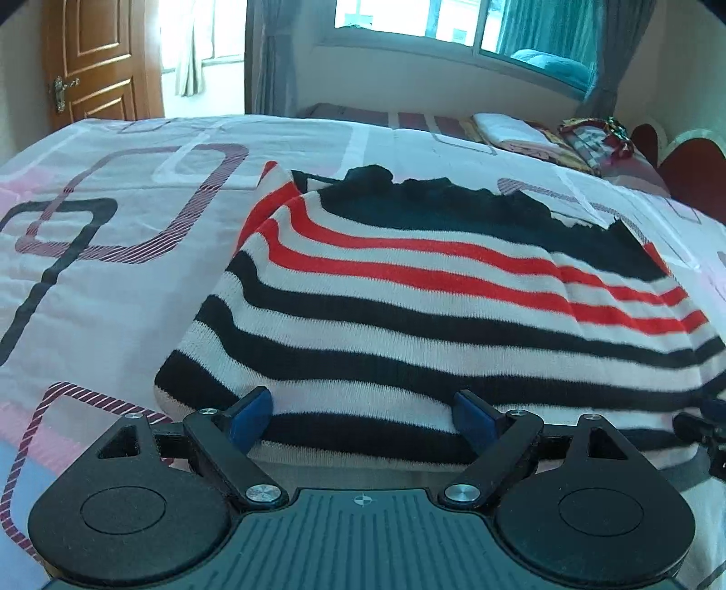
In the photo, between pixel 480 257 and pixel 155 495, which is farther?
pixel 480 257

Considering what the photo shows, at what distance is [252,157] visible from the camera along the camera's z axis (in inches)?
13.99

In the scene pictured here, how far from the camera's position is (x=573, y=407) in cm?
14.5

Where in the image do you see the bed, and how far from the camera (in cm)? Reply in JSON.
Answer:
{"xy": [113, 282], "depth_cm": 20.0}

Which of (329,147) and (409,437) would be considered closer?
(409,437)

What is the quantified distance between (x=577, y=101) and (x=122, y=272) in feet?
7.695

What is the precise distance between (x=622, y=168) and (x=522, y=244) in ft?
4.880

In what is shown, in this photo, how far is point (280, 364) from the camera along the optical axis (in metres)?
0.153

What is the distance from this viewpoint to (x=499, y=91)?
1.503m

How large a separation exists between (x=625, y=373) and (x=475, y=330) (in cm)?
10.4

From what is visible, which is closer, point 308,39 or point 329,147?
point 329,147

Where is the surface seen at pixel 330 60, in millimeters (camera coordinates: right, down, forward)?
(-206, -1323, 1385)

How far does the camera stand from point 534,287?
7.87 inches

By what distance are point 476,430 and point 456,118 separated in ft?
6.386

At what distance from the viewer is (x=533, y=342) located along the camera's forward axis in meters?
0.169

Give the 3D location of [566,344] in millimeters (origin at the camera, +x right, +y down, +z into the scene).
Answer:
(114, 17, 171)

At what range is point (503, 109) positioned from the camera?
5.135 ft

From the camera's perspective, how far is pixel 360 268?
0.641ft
